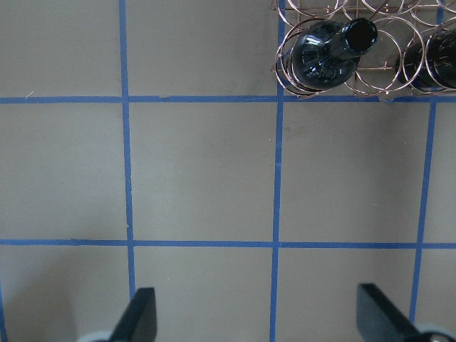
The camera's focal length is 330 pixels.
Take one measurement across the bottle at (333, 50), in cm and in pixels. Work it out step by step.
Physical span: about 6.7 cm
Endpoints: (305, 30), (356, 67)
Apparent span = sqrt((356 - 305)^2 + (67 - 30)^2) = 63 px
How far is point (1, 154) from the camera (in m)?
0.539
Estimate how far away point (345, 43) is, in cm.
26.1
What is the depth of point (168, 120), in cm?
52.5
